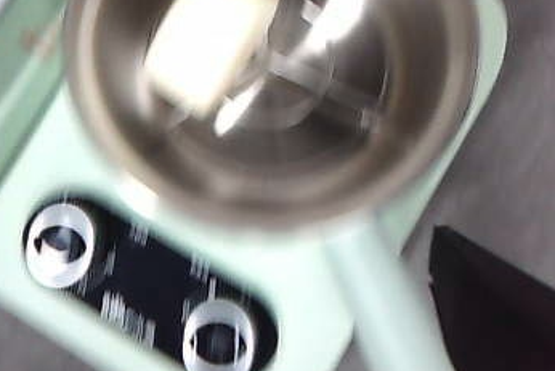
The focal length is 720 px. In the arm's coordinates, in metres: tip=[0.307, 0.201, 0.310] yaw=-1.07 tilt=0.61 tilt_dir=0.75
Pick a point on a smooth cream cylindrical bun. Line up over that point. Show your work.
Smooth cream cylindrical bun: pixel (218, 18)
Going straight down, the gripper lands at: (264, 247)
Gap right in the image ~ -0.018 m
Gap up in the image ~ 0.088 m
Image right, in the arm's axes = (cos(yaw), sin(yaw)) = (cos(-1.07), sin(-1.07)) = (0.480, -0.877)
Image up, in the arm's axes = (-sin(yaw), cos(yaw)) = (0.877, 0.480)
Move = gap right * image right + gap up * image up = -0.018 * (0.480, -0.877) + 0.088 * (0.877, 0.480) = (0.069, 0.058) m
New position = tip + move = (0.307, 0.201) + (0.069, 0.058) = (0.376, 0.259) m
Distance to move = sqrt(0.069**2 + 0.058**2) = 0.090 m
Lined up before moving (within 0.02 m)? 0.090 >= 0.02, so no
